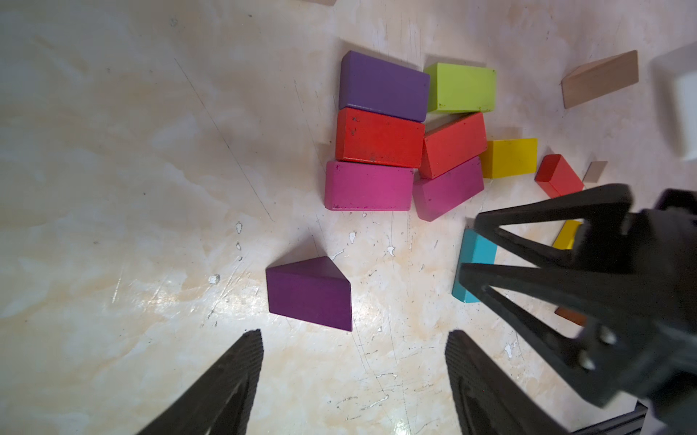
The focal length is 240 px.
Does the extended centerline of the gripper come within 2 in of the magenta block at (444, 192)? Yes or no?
No.

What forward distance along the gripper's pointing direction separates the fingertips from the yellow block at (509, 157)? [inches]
Approx. 5.7 in.

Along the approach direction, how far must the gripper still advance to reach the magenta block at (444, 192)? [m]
Approx. 0.109 m.

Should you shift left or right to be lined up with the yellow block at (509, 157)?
Right.

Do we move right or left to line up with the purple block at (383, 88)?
Right.

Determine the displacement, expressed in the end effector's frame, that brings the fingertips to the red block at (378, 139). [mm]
19 mm to the right / 54 mm up / 99 mm forward.

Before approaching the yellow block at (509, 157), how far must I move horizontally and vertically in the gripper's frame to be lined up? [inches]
5.5 in to the right / 1.2 in up.

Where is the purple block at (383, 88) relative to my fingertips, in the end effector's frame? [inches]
0.8 in to the right / 3.2 in up / 4.3 in forward.

